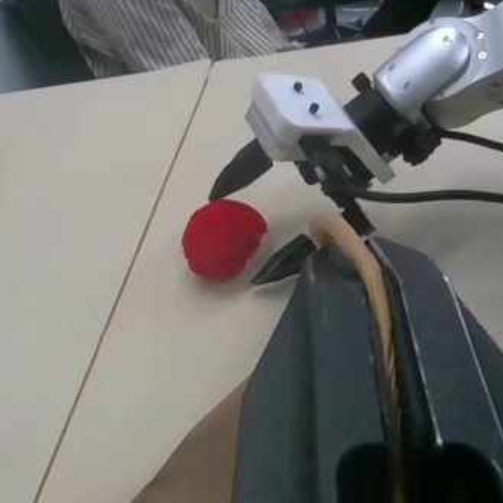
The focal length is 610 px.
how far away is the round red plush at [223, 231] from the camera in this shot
About 0.41 m

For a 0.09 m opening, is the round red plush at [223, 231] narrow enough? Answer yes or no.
Yes

